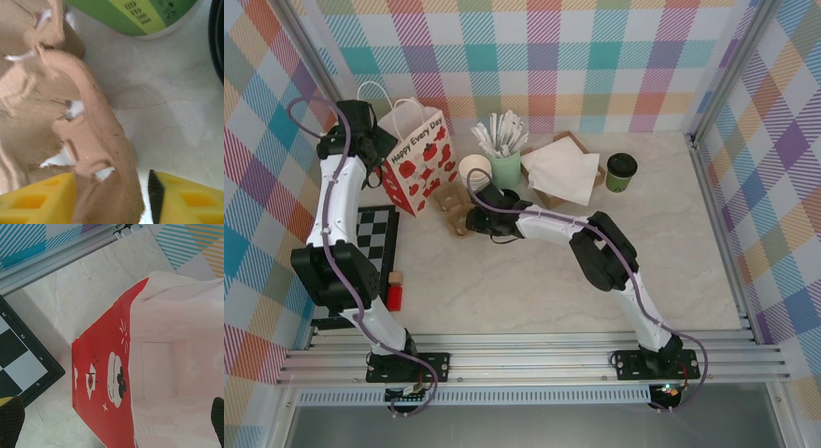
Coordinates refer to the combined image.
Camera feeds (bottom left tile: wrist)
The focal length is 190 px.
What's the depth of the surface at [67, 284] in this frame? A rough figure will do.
About 0.35 m

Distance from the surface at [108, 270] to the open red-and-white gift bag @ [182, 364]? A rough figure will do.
About 0.24 m

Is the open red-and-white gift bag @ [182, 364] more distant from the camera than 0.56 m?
No

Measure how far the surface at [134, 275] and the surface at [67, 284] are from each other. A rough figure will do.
About 0.14 m

